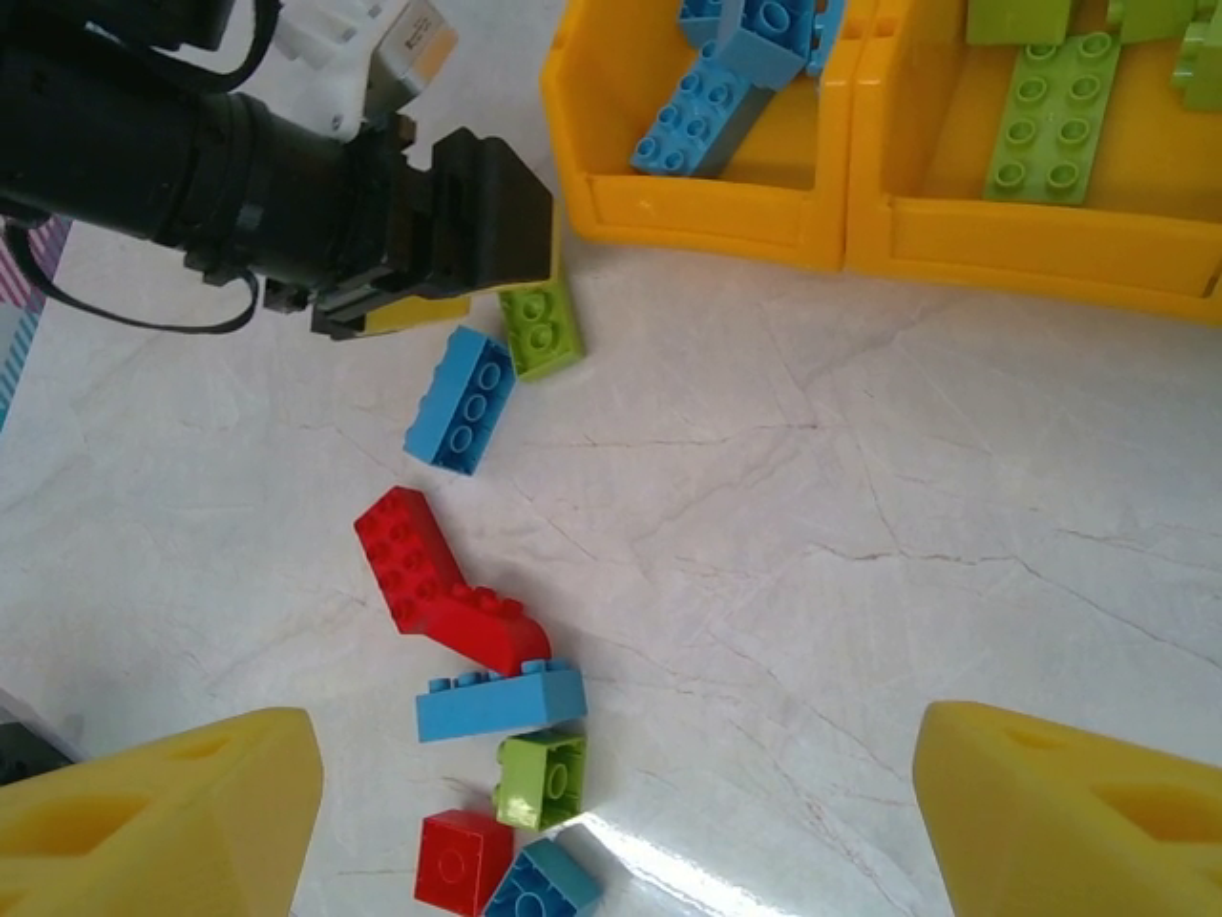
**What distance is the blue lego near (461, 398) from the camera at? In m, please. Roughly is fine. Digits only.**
0.34

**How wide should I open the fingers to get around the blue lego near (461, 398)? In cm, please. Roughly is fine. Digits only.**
4

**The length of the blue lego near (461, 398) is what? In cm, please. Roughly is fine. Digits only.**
6

